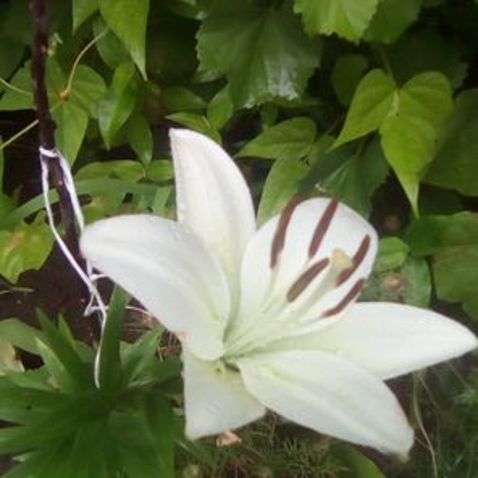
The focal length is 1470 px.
Q1. Range to the point at <163, 8>? Use a full sentence.
A1. The point at <163, 8> has a depth from the camera of 89.9 cm.

Q2. How far away from the viewer does the white string sit? Use a full sentence.
A2. In camera coordinates, the white string has a depth of 67.1 cm.

Q3. For this image, determine the depth of the lily petal seen at <393, 338>. Use a full sentence.
A3. The camera sees the lily petal seen at <393, 338> at a depth of 61.9 cm.

Q4. Which sits closer to the camera, the grape vine leaf seen at <255, 47> or the white lily flower, in this frame? Use a full sentence.
A4. Comparing the grape vine leaf seen at <255, 47> and the white lily flower, the smaller distance from the camera belongs to the white lily flower.

Q5. When you look at this photo, can you tell me which of the two, the point at <452, 280> or the point at <57, 354>, is positioned farther away from the camera that took it? Use a full sentence.
A5. Of the point at <452, 280> and the point at <57, 354>, the one farther from the camera is the point at <452, 280>.

Q6. Camera distance of the point at <13, 336>? Use a full sentence.
A6. The distance from the camera to the point at <13, 336> is 82.0 cm.

